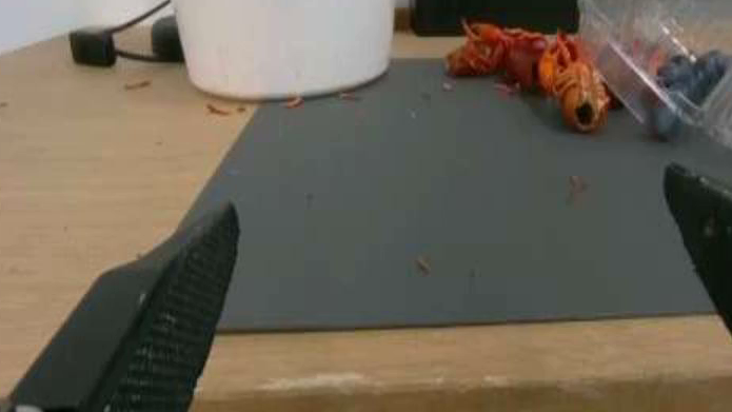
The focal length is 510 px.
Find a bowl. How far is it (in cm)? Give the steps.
Position in the image: (280, 16)
Opposite edges: (178, 24), (394, 18)
Size in pixels = √((394 − 178)² + (24 − 18)²) = 216 px
Actual size ≈ 18.1 cm
Depth = focal length × actual size ÷ size in pixels = 510 × 18.1 ÷ 216 = 42.7 cm
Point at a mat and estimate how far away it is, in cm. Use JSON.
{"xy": [406, 193], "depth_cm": 27.3}
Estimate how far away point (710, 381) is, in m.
0.164
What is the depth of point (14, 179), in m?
0.301
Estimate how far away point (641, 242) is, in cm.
22.8
